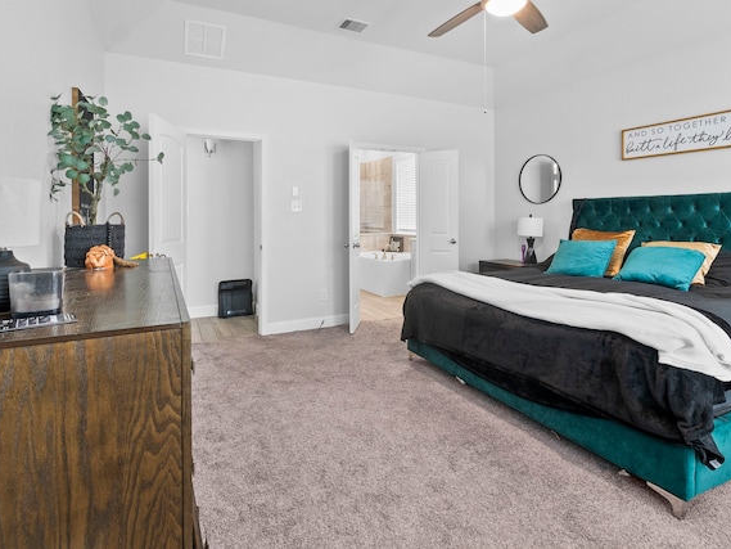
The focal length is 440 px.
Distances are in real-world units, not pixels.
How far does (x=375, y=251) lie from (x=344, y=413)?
5.40 metres

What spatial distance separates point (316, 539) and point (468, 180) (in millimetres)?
4861

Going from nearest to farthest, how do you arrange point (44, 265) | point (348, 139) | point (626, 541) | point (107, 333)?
point (107, 333) → point (626, 541) → point (44, 265) → point (348, 139)

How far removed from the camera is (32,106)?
1801mm

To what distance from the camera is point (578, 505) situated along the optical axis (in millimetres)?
1787

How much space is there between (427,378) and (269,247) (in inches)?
88.2

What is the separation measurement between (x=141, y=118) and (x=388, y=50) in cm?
244

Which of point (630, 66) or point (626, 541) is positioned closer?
point (626, 541)

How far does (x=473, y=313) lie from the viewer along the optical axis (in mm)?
2794

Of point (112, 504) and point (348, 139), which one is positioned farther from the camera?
point (348, 139)

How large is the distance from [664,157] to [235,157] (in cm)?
453

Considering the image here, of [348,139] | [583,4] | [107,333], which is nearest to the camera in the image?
[107,333]

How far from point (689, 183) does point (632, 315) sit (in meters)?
2.49

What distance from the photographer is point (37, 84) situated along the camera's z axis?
6.13ft

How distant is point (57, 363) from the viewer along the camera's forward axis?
31.5 inches

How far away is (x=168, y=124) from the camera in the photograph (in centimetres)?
373

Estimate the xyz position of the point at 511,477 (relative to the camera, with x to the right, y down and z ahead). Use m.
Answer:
(0.66, 0.92, 1.99)

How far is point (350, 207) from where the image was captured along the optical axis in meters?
4.58

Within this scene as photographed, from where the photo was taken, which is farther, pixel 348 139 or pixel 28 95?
pixel 348 139

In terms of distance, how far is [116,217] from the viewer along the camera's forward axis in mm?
3910

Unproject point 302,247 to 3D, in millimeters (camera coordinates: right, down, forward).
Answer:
(-687, -294, 4718)

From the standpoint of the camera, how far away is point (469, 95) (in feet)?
17.5

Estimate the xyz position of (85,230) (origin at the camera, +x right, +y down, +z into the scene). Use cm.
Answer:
(-135, -21, 206)
